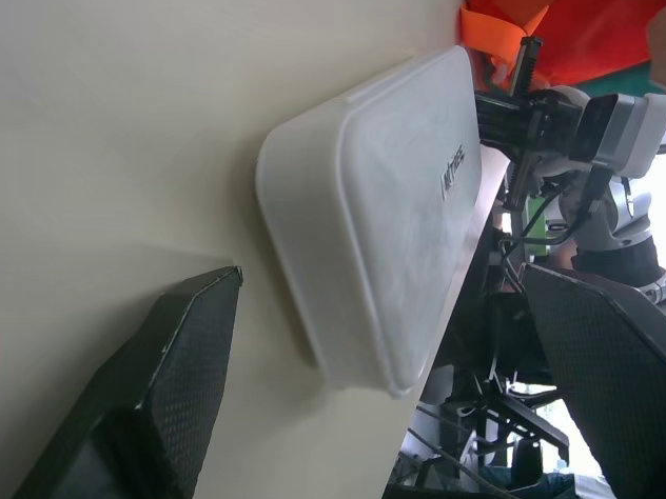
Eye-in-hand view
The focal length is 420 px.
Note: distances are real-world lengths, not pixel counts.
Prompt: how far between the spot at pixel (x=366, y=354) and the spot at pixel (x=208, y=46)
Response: 86mm

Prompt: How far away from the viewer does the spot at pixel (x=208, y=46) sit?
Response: 96mm

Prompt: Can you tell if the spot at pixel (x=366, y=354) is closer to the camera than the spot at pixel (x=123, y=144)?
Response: nope

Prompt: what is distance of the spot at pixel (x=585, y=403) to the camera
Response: 74mm

